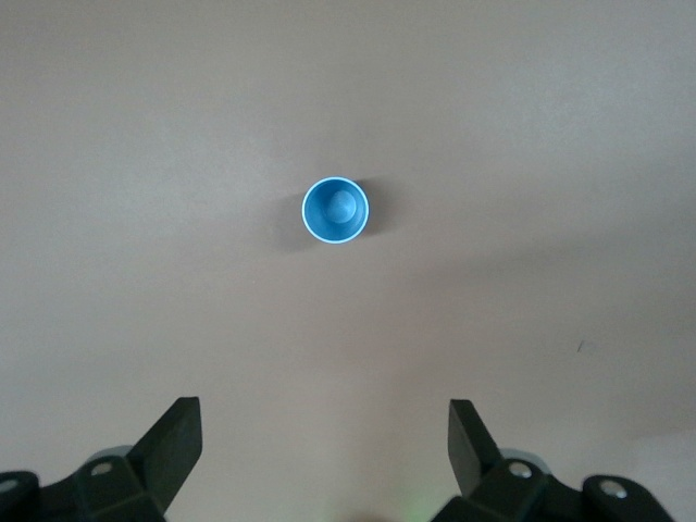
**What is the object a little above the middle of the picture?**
A blue cup

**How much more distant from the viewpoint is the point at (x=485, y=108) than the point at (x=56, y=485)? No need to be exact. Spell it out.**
eighteen inches

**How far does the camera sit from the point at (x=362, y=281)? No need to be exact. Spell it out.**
twenty-four inches

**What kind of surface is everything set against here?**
It's a plain, smooth, light greyish-beige surface.

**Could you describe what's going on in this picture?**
A small blue cup stands alone on a plain, pale greyish surface, seen from above. Two black gripper fingers reach in from the bottom left and bottom right corners. Soft shadows fall on either side of the cup.

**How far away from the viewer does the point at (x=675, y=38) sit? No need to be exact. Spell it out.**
twenty-two inches

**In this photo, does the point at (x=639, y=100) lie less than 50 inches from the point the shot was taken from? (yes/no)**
yes

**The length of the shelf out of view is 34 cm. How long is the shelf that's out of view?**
34 cm

